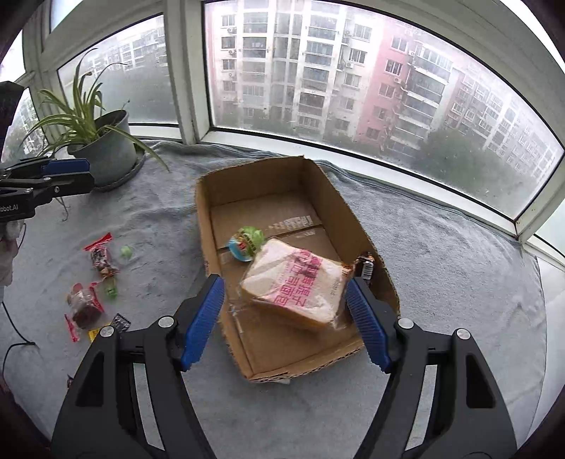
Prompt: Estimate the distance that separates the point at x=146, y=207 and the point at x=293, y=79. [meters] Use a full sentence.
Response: Going straight from the point at x=146, y=207 to the point at x=293, y=79 covers 0.33 m.

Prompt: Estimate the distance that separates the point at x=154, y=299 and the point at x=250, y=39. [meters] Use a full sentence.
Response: Going straight from the point at x=154, y=299 to the point at x=250, y=39 covers 0.42 m.

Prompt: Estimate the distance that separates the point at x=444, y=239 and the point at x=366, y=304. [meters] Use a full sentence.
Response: Going straight from the point at x=444, y=239 to the point at x=366, y=304 covers 0.34 m.

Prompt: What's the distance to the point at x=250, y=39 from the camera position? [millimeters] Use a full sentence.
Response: From the lens, the point at x=250, y=39 is about 263 mm away.

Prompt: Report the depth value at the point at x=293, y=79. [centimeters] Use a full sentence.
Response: Seen from the camera, the point at x=293, y=79 lies at a depth of 31 cm.

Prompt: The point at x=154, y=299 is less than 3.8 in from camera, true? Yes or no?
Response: no

